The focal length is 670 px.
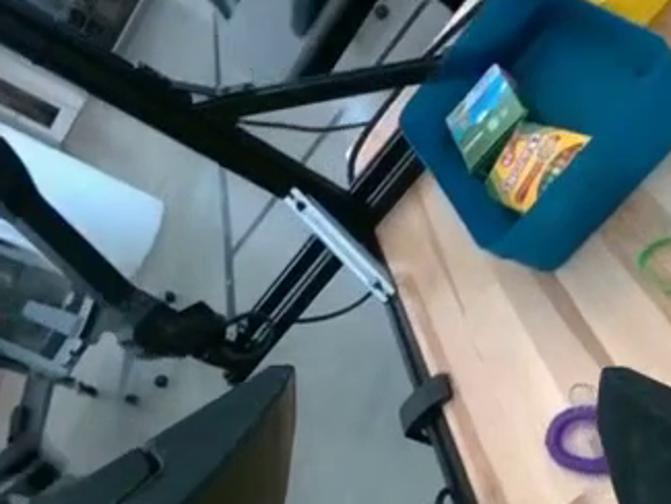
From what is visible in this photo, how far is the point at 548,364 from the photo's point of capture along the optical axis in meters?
0.471

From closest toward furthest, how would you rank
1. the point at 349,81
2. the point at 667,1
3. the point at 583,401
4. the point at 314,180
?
1. the point at 583,401
2. the point at 667,1
3. the point at 349,81
4. the point at 314,180

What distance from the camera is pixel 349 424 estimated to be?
215.4 cm

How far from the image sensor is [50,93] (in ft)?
14.904

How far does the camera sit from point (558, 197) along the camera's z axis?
1.498 ft

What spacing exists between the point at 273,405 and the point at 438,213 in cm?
58.8

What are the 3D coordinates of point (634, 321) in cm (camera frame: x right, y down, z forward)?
(19.8, 4.6, 42.6)

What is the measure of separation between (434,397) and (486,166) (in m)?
0.212

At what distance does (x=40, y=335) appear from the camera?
3490mm

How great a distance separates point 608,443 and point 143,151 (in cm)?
561.9

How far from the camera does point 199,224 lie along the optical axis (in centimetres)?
397.0

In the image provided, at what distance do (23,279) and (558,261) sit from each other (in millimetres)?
3511

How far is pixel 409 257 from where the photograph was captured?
0.675 m

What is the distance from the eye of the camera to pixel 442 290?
60.9 centimetres

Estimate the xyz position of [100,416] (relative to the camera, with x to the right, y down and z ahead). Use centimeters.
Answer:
(-129.4, 91.1, 376.5)

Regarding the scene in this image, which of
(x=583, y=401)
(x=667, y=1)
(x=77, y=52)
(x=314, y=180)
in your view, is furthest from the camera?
(x=314, y=180)

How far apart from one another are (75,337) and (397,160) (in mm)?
3141

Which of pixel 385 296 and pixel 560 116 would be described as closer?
pixel 560 116

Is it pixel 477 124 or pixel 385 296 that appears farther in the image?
pixel 385 296

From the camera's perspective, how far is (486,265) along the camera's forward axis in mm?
574

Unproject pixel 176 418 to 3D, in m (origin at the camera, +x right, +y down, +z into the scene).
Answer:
(-0.750, 0.794, 3.218)

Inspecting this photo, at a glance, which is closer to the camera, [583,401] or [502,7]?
[583,401]

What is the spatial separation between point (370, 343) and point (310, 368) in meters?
0.343
